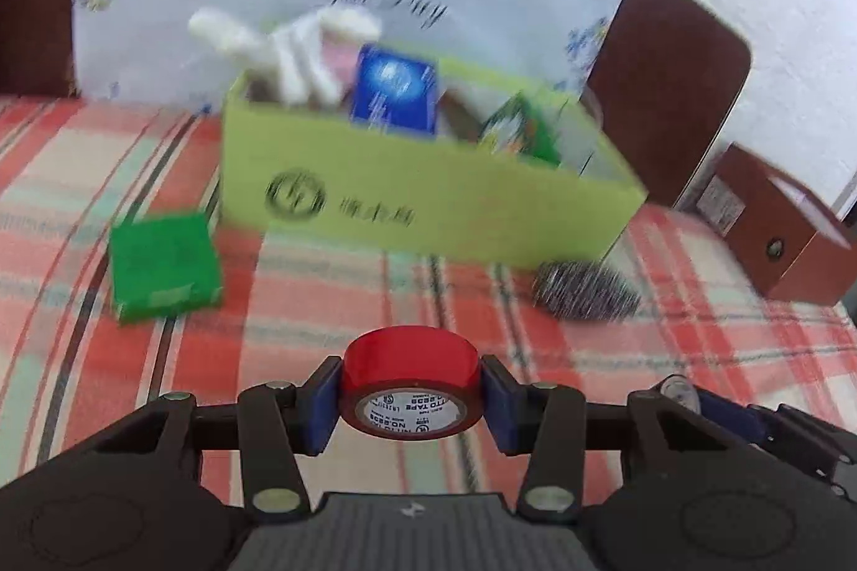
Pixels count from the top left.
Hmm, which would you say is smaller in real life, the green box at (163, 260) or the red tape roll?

The red tape roll.

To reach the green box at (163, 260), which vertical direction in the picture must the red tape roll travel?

Up.

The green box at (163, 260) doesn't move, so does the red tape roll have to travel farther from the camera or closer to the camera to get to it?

Farther.

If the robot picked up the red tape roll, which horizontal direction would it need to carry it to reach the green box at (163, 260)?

Left.

